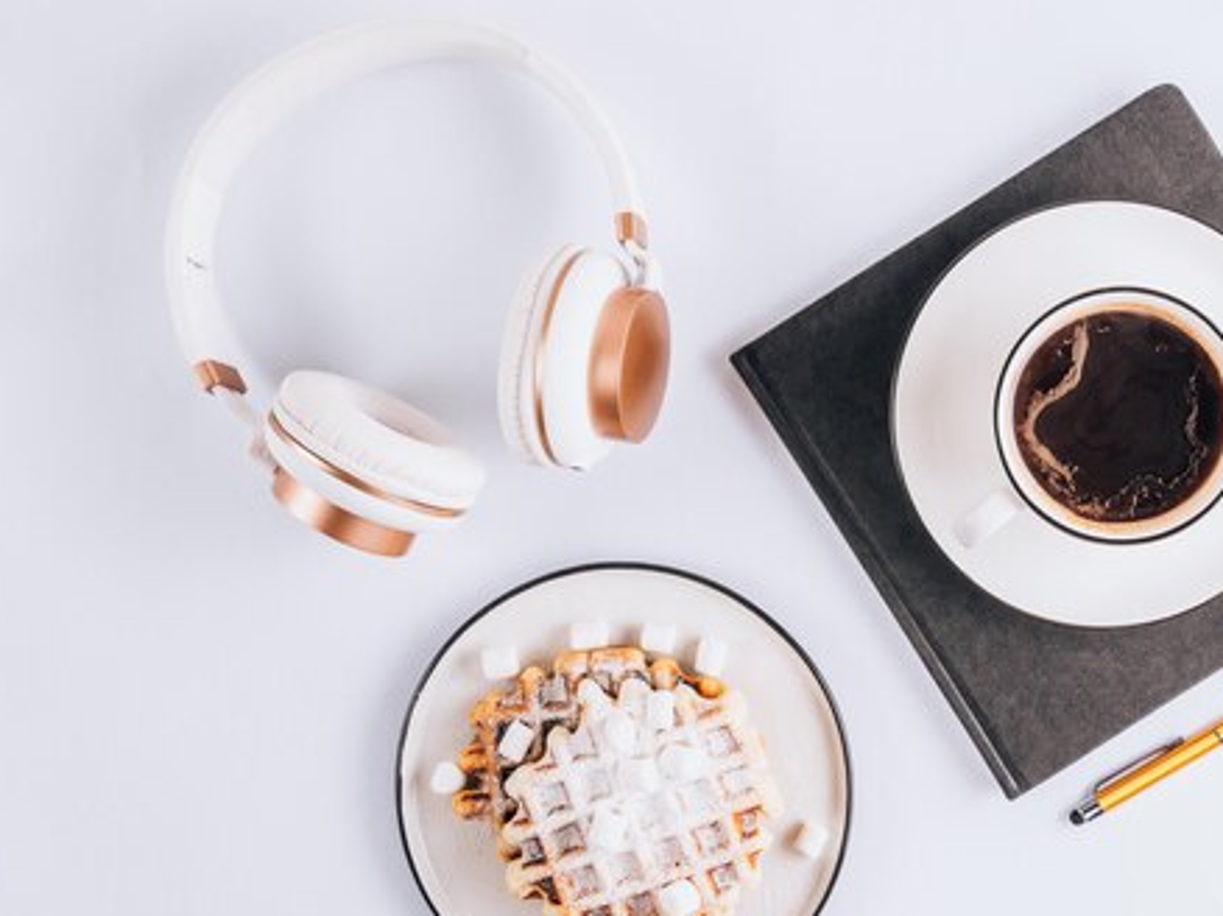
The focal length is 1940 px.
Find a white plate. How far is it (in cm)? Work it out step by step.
Position in the image: (777, 721)
Opposite edges: (431, 906), (816, 677)
Size in pixels = sqrt((816 - 431)^2 + (906 - 677)^2) = 448 px
Physical size: about 17.2 cm
Distance from the camera = focal length * physical size / size in pixels = 1940 * 17.2 / 448 = 74.5 cm
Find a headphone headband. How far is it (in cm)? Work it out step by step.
Position in the image: (283, 101)
Opposite edges: (166, 247), (557, 62)
Size in pixels = sqrt((557 - 166)^2 + (247 - 62)^2) = 433 px
Physical size: about 15.8 cm
Distance from the camera = focal length * physical size / size in pixels = 1940 * 15.8 / 433 = 70.8 cm
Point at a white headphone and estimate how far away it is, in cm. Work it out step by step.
Position in the image: (545, 330)
Opposite edges: (199, 135), (596, 459)
Size in pixels = sqrt((596 - 199)^2 + (459 - 135)^2) = 512 px
Physical size: about 18.1 cm
Distance from the camera = focal length * physical size / size in pixels = 1940 * 18.1 / 512 = 68.6 cm
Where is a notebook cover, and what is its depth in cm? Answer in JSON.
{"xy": [984, 635], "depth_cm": 74.0}
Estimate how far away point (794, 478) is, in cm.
75.1
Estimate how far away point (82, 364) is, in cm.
75.9
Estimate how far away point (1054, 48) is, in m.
0.757
